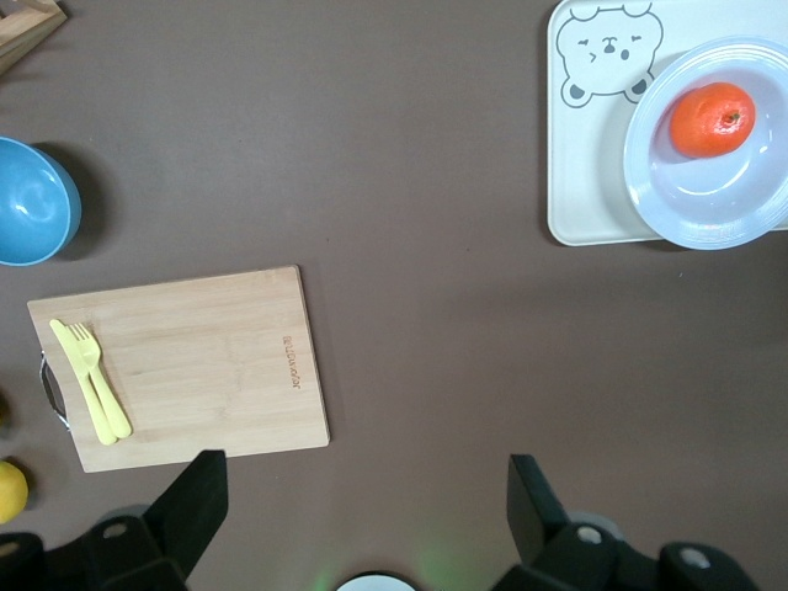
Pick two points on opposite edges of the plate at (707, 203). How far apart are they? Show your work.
Real size ≈ 22.3 cm
Opposite edges: (705, 43), (705, 249)
Size in pixels = 249 - 43 = 206 px
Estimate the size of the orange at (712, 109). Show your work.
Real size ≈ 7.5 cm
Opposite edges: (712, 84), (712, 156)
Size in pixels = 156 - 84 = 72 px
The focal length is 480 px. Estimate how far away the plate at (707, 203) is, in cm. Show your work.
Distance = focal length × real size / size in pixels = 480 × 22.3 / 206 = 52.0 cm
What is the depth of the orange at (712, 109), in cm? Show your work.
Distance = focal length × real size / size in pixels = 480 × 7.5 / 72 = 50.0 cm
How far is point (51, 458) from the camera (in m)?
0.634
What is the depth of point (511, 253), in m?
0.573
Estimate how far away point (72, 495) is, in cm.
64.8
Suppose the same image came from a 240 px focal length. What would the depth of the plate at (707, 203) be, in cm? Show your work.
Distance = focal length × real size / size in pixels = 240 × 22.3 / 206 = 26.0 cm
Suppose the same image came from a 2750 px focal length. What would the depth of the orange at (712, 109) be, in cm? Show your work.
Distance = focal length × real size / size in pixels = 2750 × 7.5 / 72 = 286.5 cm
